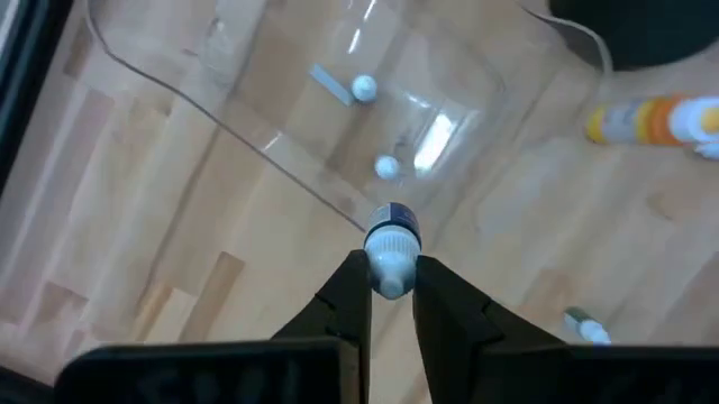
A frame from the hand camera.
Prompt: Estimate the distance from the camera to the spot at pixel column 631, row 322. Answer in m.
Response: 0.346

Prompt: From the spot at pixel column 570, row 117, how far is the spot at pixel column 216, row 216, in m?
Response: 0.313

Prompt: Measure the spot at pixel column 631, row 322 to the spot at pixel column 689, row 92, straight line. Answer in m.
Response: 0.213

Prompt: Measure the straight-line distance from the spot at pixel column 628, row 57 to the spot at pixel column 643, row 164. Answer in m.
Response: 0.097

